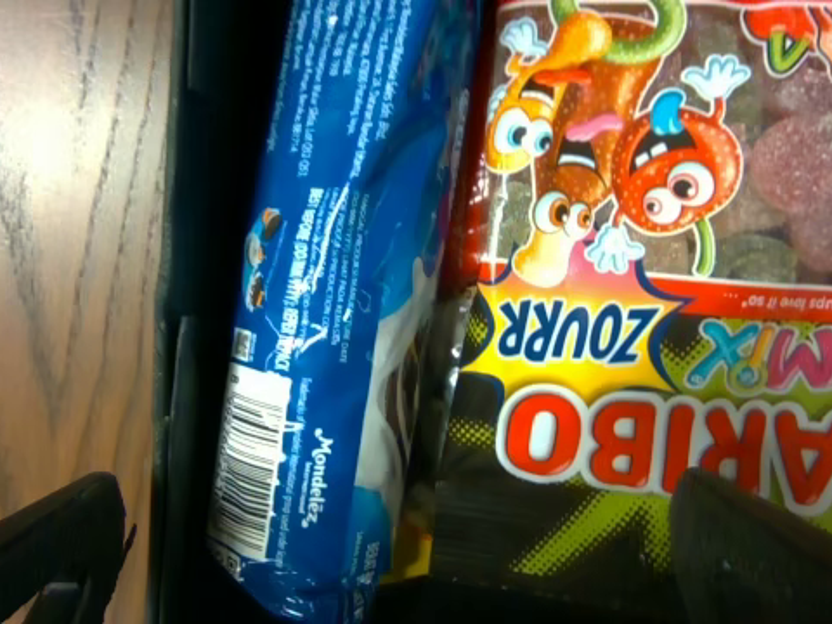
> According to the camera on the gripper, do we move up or down to point at the blue snack packet near [364, 141]?
Up.
> How far are the pincers' tips from the Haribo packet near [699, 233]? [mm]
82 millimeters.
> L/R offset to the blue snack packet near [364, 141] from the tips? [mm]
4 millimeters to the left.
> how far ahead along the gripper direction is the blue snack packet near [364, 141]
[mm]
33 millimeters.
